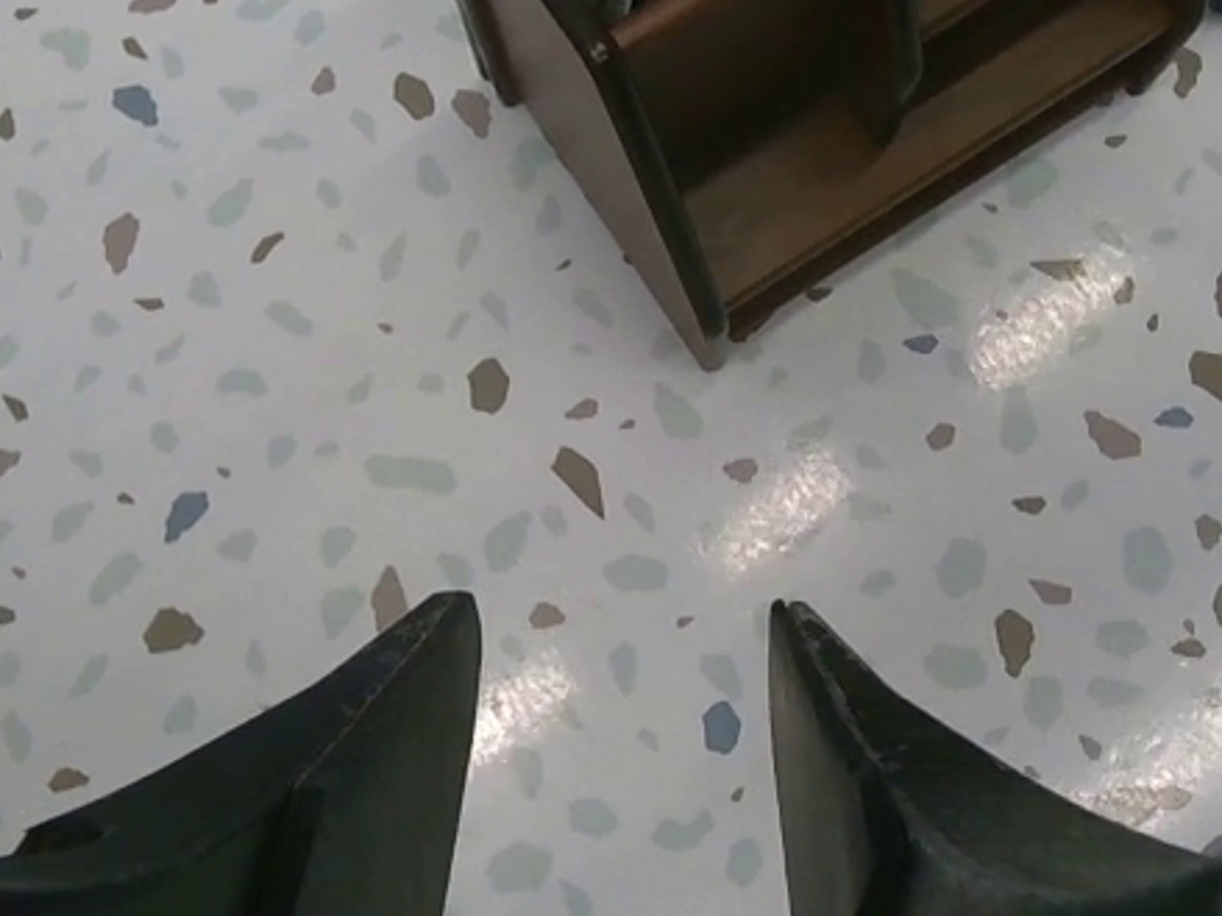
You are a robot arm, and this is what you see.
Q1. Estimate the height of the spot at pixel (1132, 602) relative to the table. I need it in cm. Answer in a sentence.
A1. Its height is 0.0 centimeters.

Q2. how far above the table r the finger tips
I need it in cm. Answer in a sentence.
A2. The drop is 20.2 centimeters.

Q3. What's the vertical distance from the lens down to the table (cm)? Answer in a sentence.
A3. It's 35.2 centimeters up.

